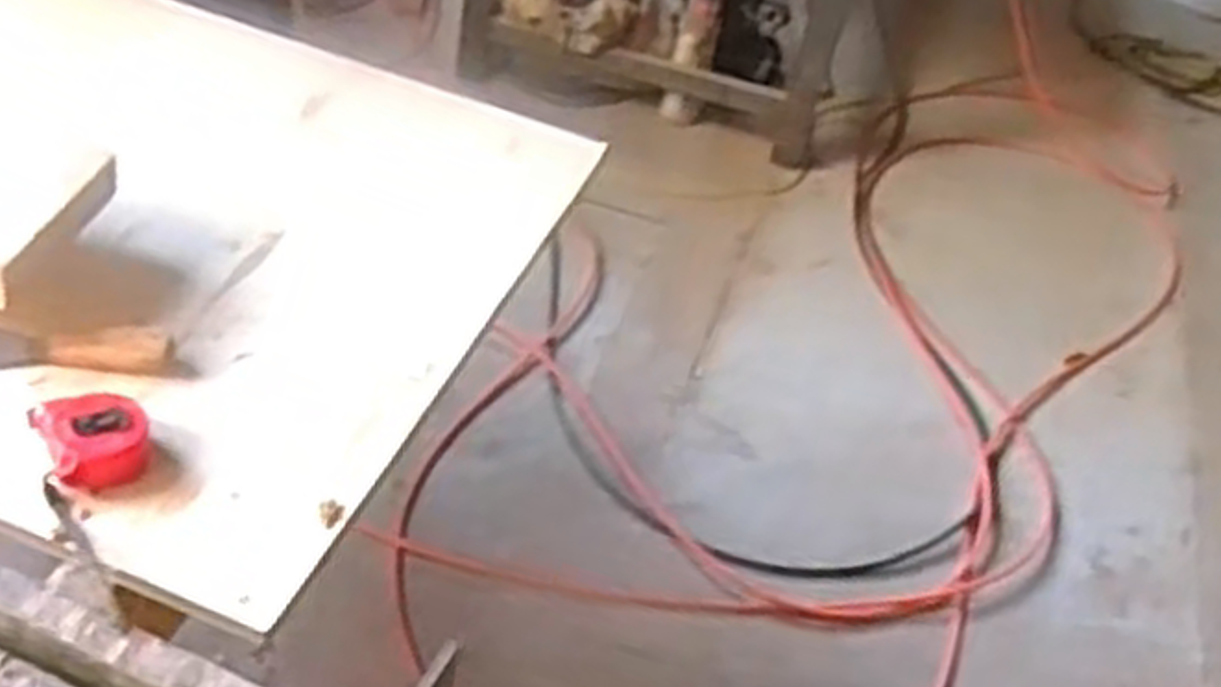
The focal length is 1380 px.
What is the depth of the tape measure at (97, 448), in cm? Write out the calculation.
Edges: (28, 423), (149, 423)
True size ≈ 7.4 cm
Apparent size = 149 − 28 = 121 px
Distance from the camera = focal length × true size / apparent size = 1380 × 7.4 / 121 = 84.4 cm
